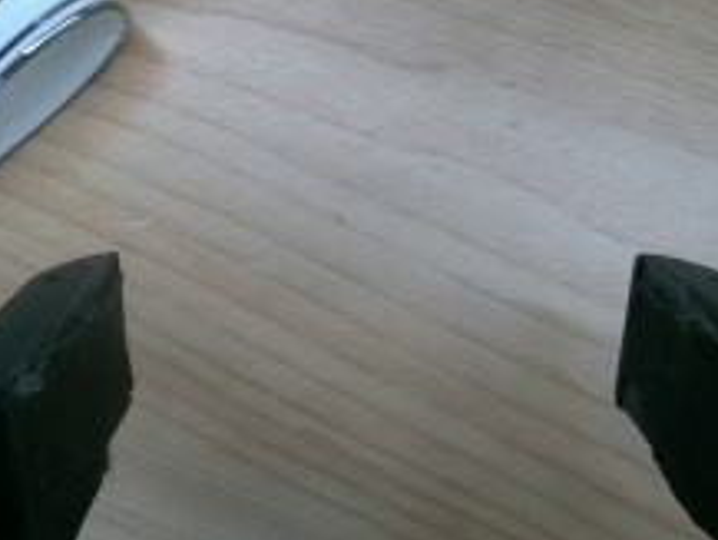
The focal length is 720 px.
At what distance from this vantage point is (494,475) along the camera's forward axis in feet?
0.432

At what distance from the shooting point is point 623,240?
0.133 meters

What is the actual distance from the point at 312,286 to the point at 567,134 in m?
0.055

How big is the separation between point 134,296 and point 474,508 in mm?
75

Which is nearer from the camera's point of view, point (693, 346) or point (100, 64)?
point (693, 346)

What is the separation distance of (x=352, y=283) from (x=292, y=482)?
3.9 cm

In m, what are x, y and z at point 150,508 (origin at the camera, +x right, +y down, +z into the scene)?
(-0.040, 0.045, 0.136)

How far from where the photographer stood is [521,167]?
13.5cm

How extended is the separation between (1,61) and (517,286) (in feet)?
0.332

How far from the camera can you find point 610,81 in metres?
0.135

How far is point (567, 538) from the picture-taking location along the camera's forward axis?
0.130 meters

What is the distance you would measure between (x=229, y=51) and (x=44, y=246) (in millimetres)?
54

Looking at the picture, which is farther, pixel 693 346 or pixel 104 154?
pixel 104 154

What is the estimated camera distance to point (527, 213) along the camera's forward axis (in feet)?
0.441

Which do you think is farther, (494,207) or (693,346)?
(494,207)

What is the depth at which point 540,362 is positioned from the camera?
0.435ft

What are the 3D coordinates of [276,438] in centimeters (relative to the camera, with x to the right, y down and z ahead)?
(-1.6, 3.2, 13.5)

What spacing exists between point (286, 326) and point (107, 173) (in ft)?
0.155

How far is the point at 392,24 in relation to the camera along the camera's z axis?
13.8 cm

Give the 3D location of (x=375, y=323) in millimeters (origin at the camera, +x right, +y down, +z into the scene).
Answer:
(3, 10, 135)

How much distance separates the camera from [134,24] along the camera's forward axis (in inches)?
5.60
